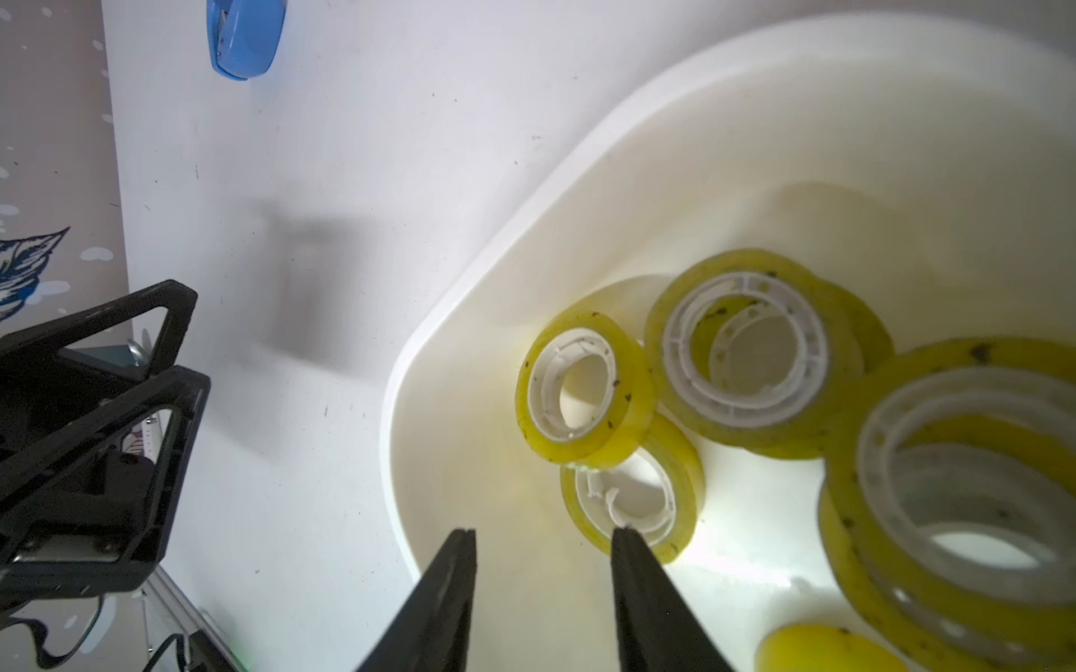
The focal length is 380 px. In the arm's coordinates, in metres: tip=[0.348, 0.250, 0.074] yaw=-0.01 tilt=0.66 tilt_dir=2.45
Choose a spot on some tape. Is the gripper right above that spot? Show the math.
Tape: pixel (599, 444)
Spot straight below the gripper: (617, 466)
Offset right in the image: about 0.005 m, after correcting for the viewing angle (in raw pixels, the point is left of the landing spot)
Offset up in the image: about 0.018 m
Image right, in the arm's axes = (cos(yaw), sin(yaw)) = (cos(-0.01), sin(-0.01)) = (1.000, -0.010)
Image up, in the arm's axes = (-sin(yaw), cos(yaw)) = (0.010, 1.000)
Move = offset right * image right + offset up * image up = 0.005 * (1.000, -0.010) + 0.018 * (0.010, 1.000) = (0.005, 0.018) m
New position = tip + move = (0.348, 0.250) + (0.005, 0.018) = (0.353, 0.268) m
Distance to move = sqrt(0.005^2 + 0.018^2) = 0.019 m
Lined up (within 0.02 m)? 0.019 < 0.02, so yes
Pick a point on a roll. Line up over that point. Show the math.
Roll: pixel (771, 418)
Spot straight below the gripper: (617, 466)
Offset right in the image: about 0.048 m
Offset up in the image: about 0.031 m
Image right, in the arm's axes = (cos(yaw), sin(yaw)) = (cos(-0.01), sin(-0.01)) = (1.000, -0.010)
Image up, in the arm's axes = (-sin(yaw), cos(yaw)) = (0.010, 1.000)
Move = offset right * image right + offset up * image up = 0.048 * (1.000, -0.010) + 0.031 * (0.010, 1.000) = (0.048, 0.031) m
New position = tip + move = (0.348, 0.250) + (0.048, 0.031) = (0.396, 0.281) m
Distance to move = sqrt(0.048^2 + 0.031^2) = 0.057 m
Lined up to begin with (within 0.02 m)? 0.057 >= 0.02, so no
